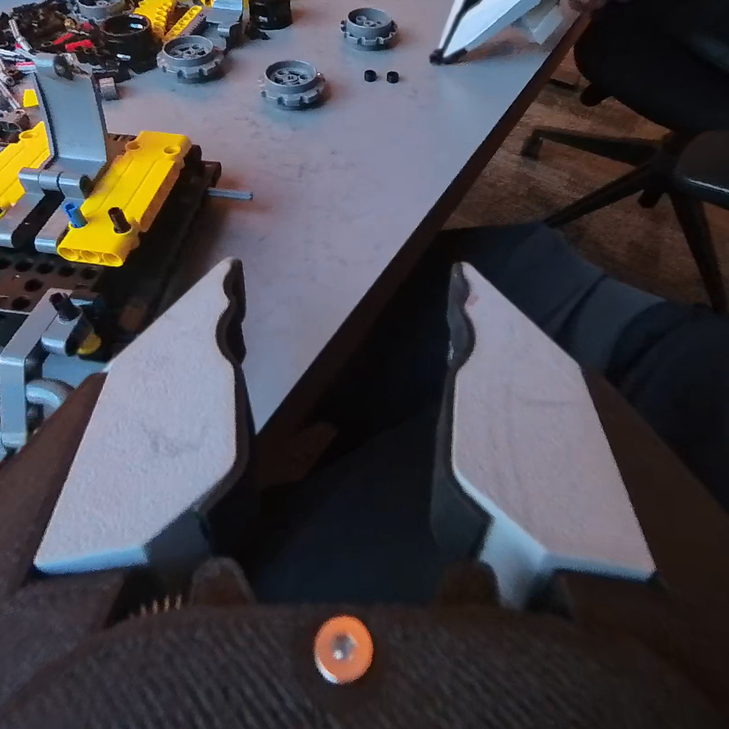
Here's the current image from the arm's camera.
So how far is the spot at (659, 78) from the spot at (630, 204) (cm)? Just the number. 49.1
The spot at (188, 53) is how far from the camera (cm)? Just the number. 27.5
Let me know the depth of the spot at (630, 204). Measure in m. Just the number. 1.197
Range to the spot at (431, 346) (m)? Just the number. 0.314
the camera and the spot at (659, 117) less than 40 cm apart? Nope.
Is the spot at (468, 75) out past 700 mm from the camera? Nope.
